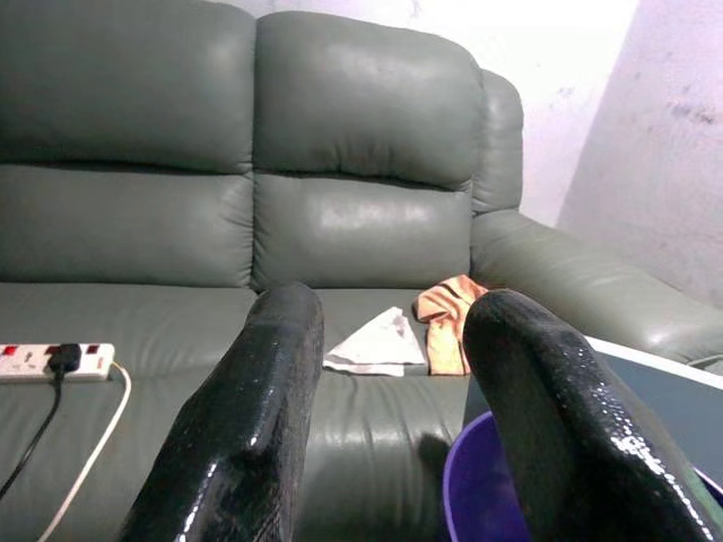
camera depth of point (207, 190) ... 95 cm
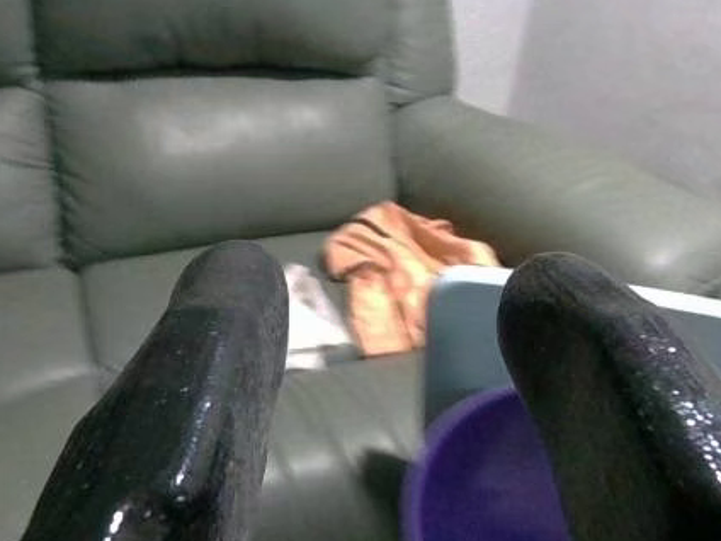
camera depth of point (33, 128) ... 91 cm
